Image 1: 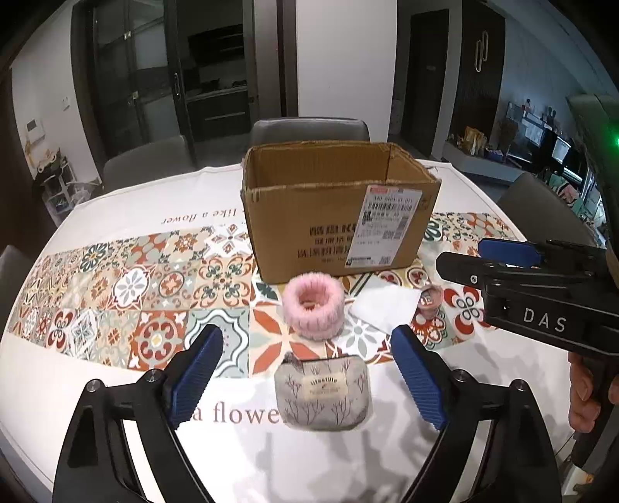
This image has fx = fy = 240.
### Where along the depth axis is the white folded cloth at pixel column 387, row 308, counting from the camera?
29.8 centimeters.

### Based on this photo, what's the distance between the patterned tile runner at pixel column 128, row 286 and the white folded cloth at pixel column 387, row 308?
41.9 centimeters.

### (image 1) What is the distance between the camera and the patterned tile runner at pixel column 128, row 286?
32.9 centimeters.

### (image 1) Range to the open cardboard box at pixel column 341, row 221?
26.2 centimeters.

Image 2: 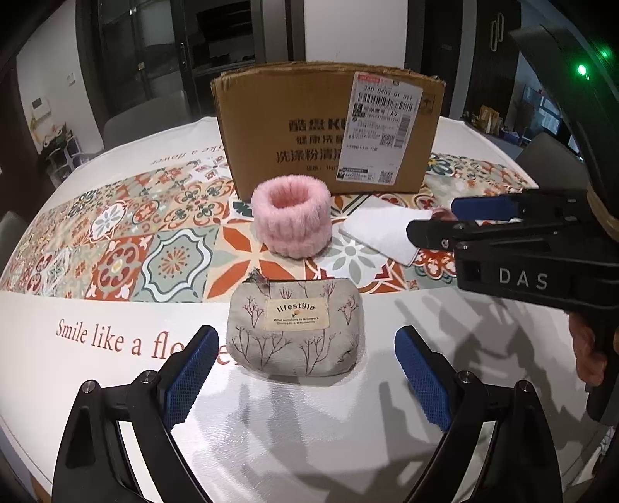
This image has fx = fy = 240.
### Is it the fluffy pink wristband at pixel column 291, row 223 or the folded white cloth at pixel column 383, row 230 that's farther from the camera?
The folded white cloth.

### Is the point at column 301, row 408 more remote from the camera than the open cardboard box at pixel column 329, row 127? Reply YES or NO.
NO.

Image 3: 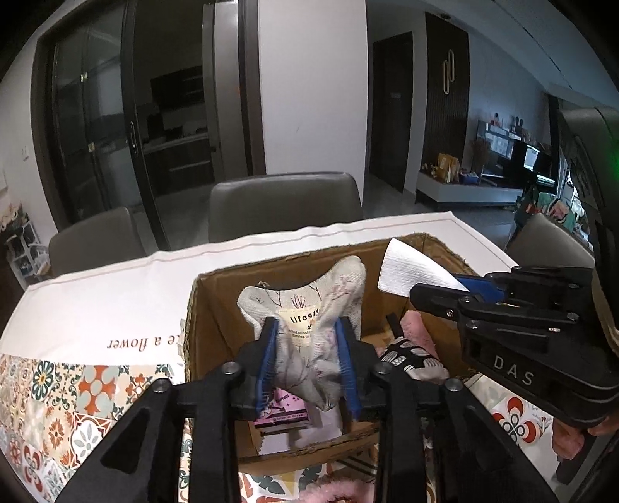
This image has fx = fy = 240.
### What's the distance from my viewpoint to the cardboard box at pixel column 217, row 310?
20.2 centimeters.

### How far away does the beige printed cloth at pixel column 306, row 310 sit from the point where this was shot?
13.4 centimeters.

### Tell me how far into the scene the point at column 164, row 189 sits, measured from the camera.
272.7 centimeters.

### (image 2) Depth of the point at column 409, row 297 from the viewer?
18.9 centimeters.

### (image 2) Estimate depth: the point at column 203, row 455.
11.4 centimeters.

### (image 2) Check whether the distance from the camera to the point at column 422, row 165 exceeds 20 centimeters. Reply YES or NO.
YES.

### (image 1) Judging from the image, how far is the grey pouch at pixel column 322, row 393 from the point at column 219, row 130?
347.6 centimeters.

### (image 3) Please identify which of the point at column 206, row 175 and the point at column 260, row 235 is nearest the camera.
The point at column 260, row 235.

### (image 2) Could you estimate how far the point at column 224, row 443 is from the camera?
12.2 centimeters.

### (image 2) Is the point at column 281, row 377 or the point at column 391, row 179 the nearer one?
The point at column 281, row 377.

